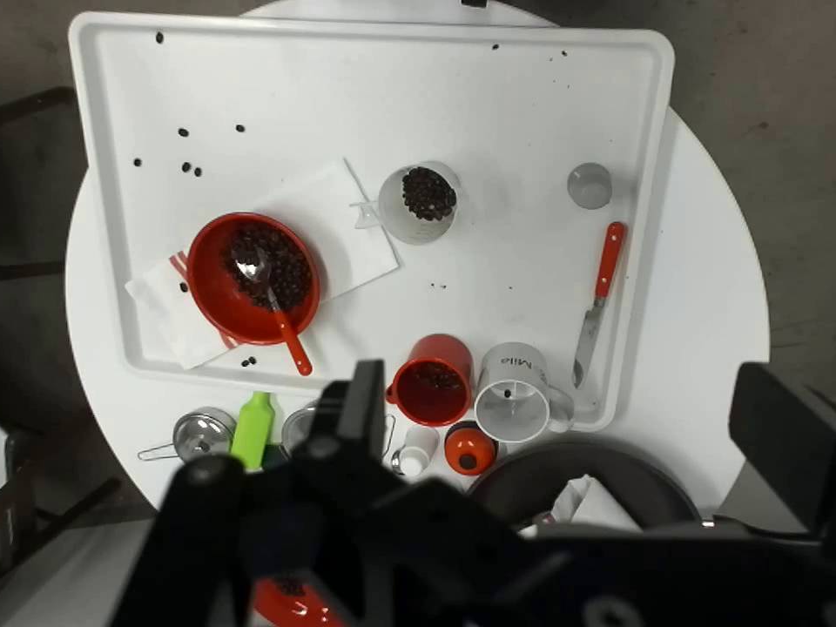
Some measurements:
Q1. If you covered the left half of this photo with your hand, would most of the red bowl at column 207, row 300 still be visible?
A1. no

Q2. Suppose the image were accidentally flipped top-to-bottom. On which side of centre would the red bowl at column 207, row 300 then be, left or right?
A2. left

